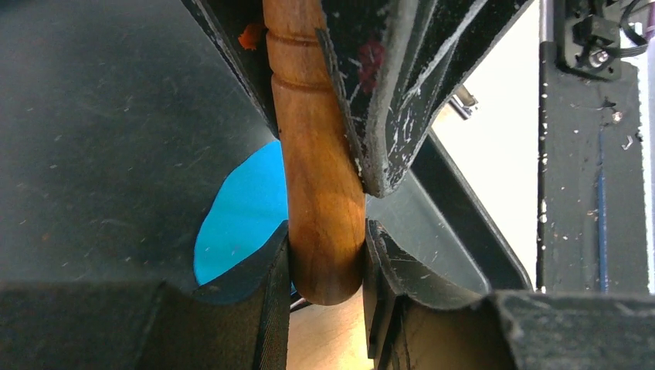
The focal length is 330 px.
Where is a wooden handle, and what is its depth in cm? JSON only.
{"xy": [324, 185], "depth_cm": 9.5}
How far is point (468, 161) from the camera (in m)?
0.24
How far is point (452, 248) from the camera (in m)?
0.23
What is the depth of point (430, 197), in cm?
22.5
